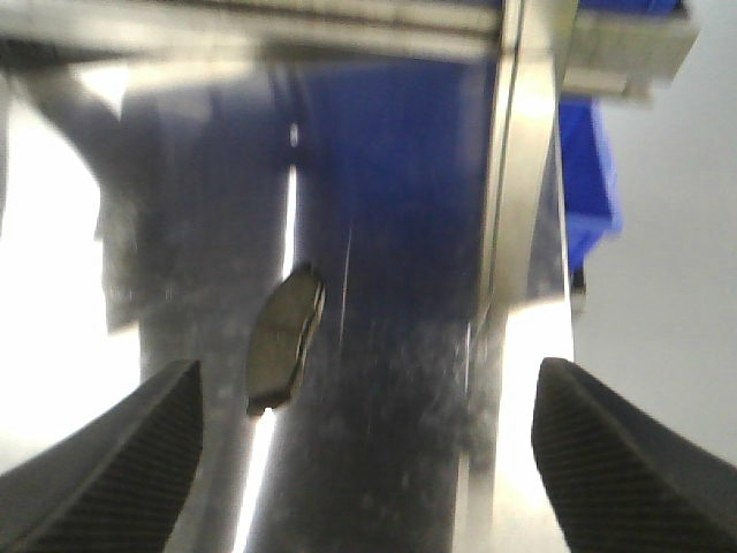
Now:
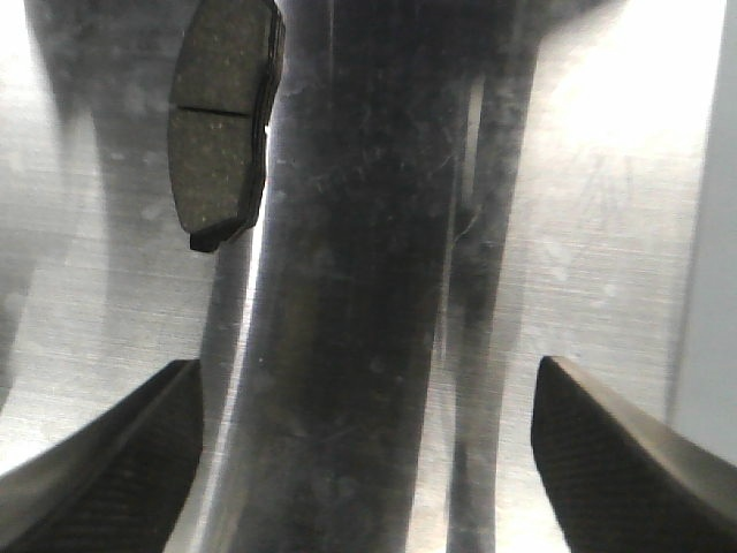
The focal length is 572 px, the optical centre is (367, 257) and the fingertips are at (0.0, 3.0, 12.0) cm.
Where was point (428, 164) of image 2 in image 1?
[407, 367]
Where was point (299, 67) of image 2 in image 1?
[330, 314]
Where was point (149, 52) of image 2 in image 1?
[245, 304]
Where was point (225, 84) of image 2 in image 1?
[289, 316]
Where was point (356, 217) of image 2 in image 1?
[359, 396]
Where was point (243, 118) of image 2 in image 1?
[297, 333]
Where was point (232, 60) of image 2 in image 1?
[295, 304]
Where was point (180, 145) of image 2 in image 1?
[256, 346]
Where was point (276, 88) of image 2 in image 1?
[316, 322]
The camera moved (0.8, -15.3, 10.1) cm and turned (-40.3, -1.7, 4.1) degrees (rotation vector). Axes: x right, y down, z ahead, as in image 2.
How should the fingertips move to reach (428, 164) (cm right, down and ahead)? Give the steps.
Same point in image 1: (407, 367)
Lens distortion: small
Without the rotation = (407, 367) rotated by (40.3, 1.7, -4.1) degrees = (424, -70)
Disparity in y = -70 − 164 = -234 px
Pixels from centre = -70 − 257 = -327 px
Depth = (focal length × move down − pixels from centre × move ahead) ÷ disparity = (572 × (-15.3) − (-327) × 10.1) ÷ (-234) = (-8751.6 − (-3302.7)) ÷ (-234) = -5448.9 ÷ (-234) = 23.3 cm
Right of the camera = (x − centre x) × depth ÷ focal length = (428 − 367) × 23.3 ÷ 572 = 2.5 cm
Down from the camera = (y − centre y) × depth ÷ focal length = (164 − 257) × 23.3 ÷ 572 = -3.8 cm
From the fingertips = (right, down, depth) − fingertips = (2.5, -3.8, 23.3) − (0.0, 3.0, 12.0) = (2.5, -6.8, 11.3) cm
Is that point where the fingertips would close? no
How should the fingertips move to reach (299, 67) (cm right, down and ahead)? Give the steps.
Same point in image 1: (330, 314)
Lens distortion: small
Without the rotation = (330, 314) rotated by (40.3, 1.7, -4.1) degrees = (330, -134)
Disparity in y = -134 − 67 = -201 px
Pixels from centre = -134 − 257 = -391 px
Depth = (focal length × move down − pixels from centre × move ahead) ÷ disparity = (572 × (-15.3) − (-391) × 10.1) ÷ (-201) = (-8751.6 − (-3949.1)) ÷ (-201) = -4802.5 ÷ (-201) = 23.9 cm
Right of the camera = (x − centre x) × depth ÷ focal length = (299 − 367) × 23.9 ÷ 572 = -2.8 cm
Down from the camera = (y − centre y) × depth ÷ focal length = (67 − 257) × 23.9 ÷ 572 = -7.9 cm
From the fingertips = (right, down, depth) − fingertips = (-2.8, -7.9, 23.9) − (0.0, 3.0, 12.0) = (-2.8, -10.9, 11.9) cm
Is that point where the fingertips would close? no
